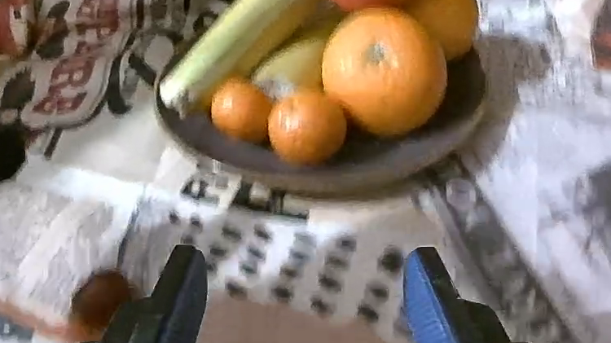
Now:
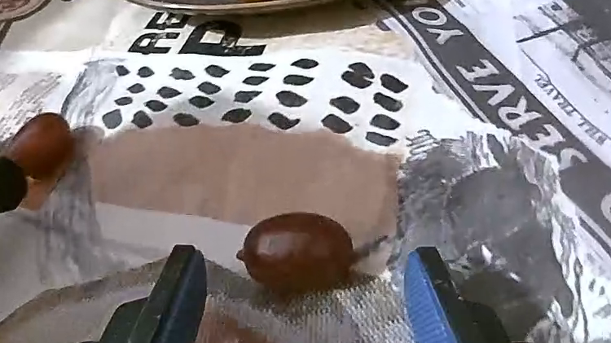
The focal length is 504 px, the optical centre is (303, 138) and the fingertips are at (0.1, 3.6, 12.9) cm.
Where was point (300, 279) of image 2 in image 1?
out of view
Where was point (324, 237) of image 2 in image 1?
out of view
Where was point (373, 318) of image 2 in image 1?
out of view
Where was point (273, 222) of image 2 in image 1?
out of view
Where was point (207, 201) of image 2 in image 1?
out of view
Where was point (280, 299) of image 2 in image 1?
out of view
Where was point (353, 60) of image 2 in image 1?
[387, 243]
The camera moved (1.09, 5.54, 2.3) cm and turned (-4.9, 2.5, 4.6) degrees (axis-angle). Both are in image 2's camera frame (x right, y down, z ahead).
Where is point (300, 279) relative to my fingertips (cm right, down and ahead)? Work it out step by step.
Match in image 1: out of view, so can't triangulate
Depth by eye ≈ 12.1 cm
Right of the camera = (x − centre x) × depth ÷ focal length = (300 − 303) × 12.1 ÷ 504 = -0.1 cm
Down from the camera = (y − centre y) × depth ÷ focal length = (279 − 138) × 12.1 ÷ 504 = 3.4 cm
From the fingertips = (right, down, depth) − fingertips = (-0.1, 3.4, 12.1) − (0.1, 3.6, 12.9) = (-0.2, -0.2, -0.8) cm
Is that point where the fingertips would close? yes
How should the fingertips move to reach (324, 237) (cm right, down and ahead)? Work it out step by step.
Match in image 1: out of view, so can't triangulate
Depth by eye ≈ 12.4 cm
Right of the camera = (x − centre x) × depth ÷ focal length = (324 − 303) × 12.4 ÷ 504 = 0.5 cm
Down from the camera = (y − centre y) × depth ÷ focal length = (237 − 138) × 12.4 ÷ 504 = 2.4 cm
From the fingertips = (right, down, depth) − fingertips = (0.5, 2.4, 12.4) − (0.1, 3.6, 12.9) = (0.4, -1.2, -0.5) cm
Is that point where the fingertips would close? maybe
